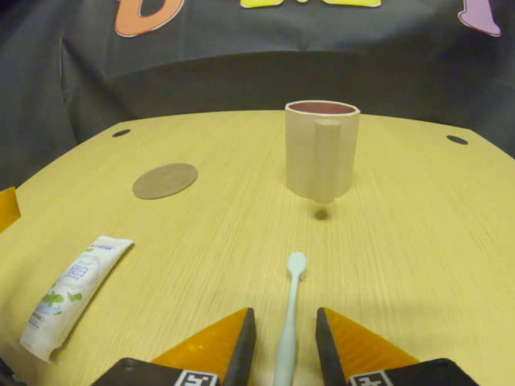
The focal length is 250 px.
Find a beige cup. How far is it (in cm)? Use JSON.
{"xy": [323, 121], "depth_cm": 19.3}
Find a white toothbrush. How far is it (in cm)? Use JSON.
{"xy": [288, 339], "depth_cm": 13.3}
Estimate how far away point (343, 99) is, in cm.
56.1
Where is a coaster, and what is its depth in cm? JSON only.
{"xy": [172, 177], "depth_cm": 31.0}
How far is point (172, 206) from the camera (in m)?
0.26
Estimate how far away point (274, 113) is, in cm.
56.2
